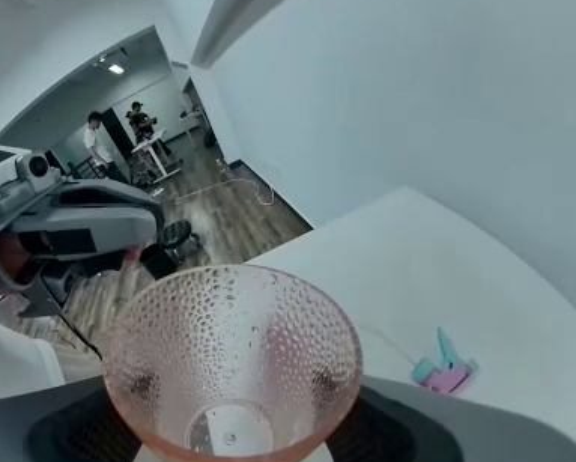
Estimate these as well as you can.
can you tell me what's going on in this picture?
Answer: a wrist camera looks over a white table with a clear pinkish cup covered in droplets or dimples up close, a small teal and pink object further back, and a robot arm and two people in the room beyond.
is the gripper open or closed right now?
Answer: partly open, around the cup
Check which of the cup seen at 232,376 and pixel 130,89 is farther from the camera. Answer in a sentence.
Answer: Of the cup seen at 232,376 and pixel 130,89, the one with the larger depth is pixel 130,89.
Estimate the true distance between the cup seen at 232,376 and pixel 182,247. Answer in a sentence.
Answer: Going straight from the cup seen at 232,376 to pixel 182,247 covers 2.14m.
For this image, determine the depth of pixel 169,170. Answer in a sentence.
Answer: Seen from the camera, pixel 169,170 lies at a depth of 4.11m.
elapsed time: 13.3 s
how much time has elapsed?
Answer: 13.3 s
